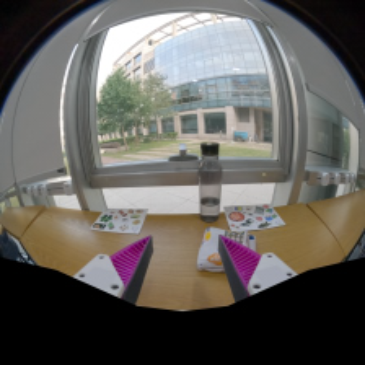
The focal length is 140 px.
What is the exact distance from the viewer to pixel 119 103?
1.640 ft

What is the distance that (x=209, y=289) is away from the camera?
9.20 inches

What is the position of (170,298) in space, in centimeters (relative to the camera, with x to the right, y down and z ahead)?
(-2.6, 24.0, 21.6)

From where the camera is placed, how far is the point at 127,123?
53.3cm

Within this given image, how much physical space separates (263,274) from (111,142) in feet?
2.195

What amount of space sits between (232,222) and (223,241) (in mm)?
340

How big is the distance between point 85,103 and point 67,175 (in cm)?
33.0

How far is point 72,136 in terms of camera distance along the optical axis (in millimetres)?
443

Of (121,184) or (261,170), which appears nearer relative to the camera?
(261,170)

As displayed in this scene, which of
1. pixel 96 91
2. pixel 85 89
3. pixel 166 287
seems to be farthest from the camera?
pixel 96 91

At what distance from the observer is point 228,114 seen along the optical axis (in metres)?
0.493

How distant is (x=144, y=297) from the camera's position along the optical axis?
0.215m

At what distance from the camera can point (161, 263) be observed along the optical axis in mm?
313

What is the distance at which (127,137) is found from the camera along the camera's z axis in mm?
557

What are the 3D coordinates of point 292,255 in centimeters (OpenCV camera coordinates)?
(30.1, 20.0, 25.7)

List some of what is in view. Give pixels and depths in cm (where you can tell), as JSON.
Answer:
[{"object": "smooth wooden table", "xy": [171, 245], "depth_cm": 37.3}, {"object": "tall clear bottle", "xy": [209, 180]}, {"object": "small printed packet", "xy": [211, 251], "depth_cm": 30.7}]

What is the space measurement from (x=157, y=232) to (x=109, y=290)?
386mm
